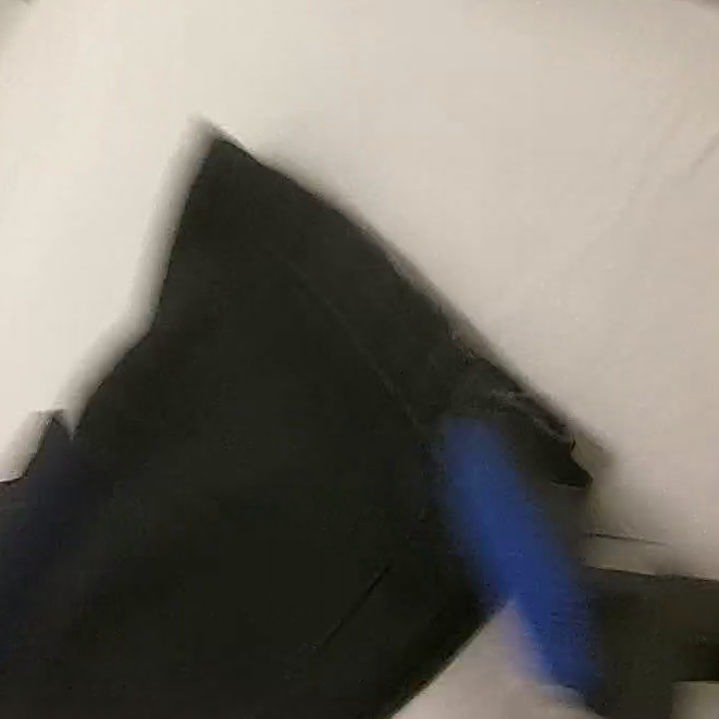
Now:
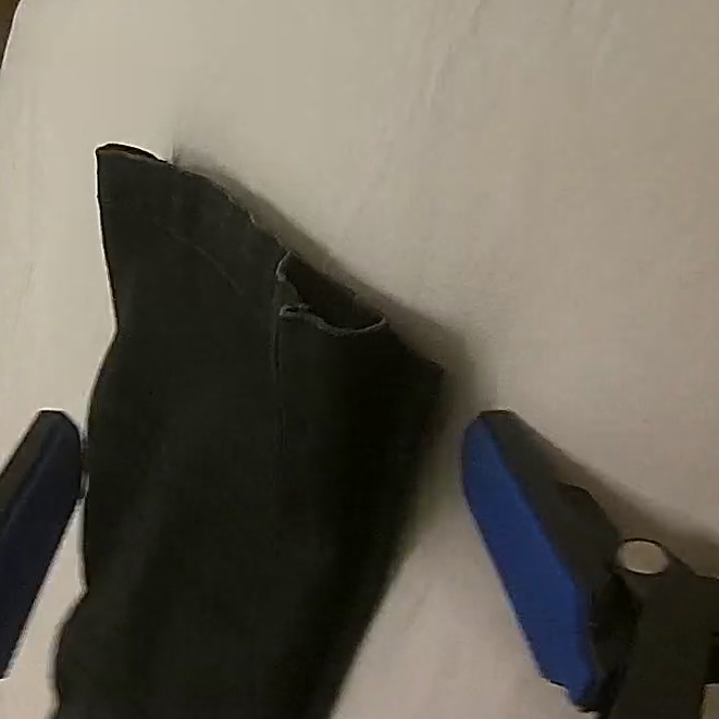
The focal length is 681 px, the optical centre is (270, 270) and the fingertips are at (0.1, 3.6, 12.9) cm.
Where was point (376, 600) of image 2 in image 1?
[446, 659]
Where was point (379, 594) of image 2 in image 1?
[450, 654]
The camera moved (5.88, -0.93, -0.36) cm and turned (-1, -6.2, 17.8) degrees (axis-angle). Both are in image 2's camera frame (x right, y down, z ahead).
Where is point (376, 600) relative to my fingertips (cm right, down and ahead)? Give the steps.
Same point in image 1: (446, 659)
Lens distortion: too large to triangulate
Estimated depth ≈ 13.4 cm
Right of the camera ≈ 2.3 cm
Down from the camera ≈ 7.2 cm
Offset = (right, down, depth) − fingertips = (2.3, 7.2, 13.4) − (0.1, 3.6, 12.9) = (2.2, 3.6, 0.5) cm
Would the fingertips close on that exact spot? no
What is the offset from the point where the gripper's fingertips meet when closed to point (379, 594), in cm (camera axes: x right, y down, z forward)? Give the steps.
Same point in image 1: (450, 654)
Lens distortion: too large to triangulate
Estimated depth ≈ 13.4 cm
Right of the camera ≈ 2.4 cm
Down from the camera ≈ 7.0 cm
Offset = (right, down, depth) − fingertips = (2.4, 7.0, 13.4) − (0.1, 3.6, 12.9) = (2.3, 3.4, 0.5) cm
Would the fingertips close on that exact spot? no
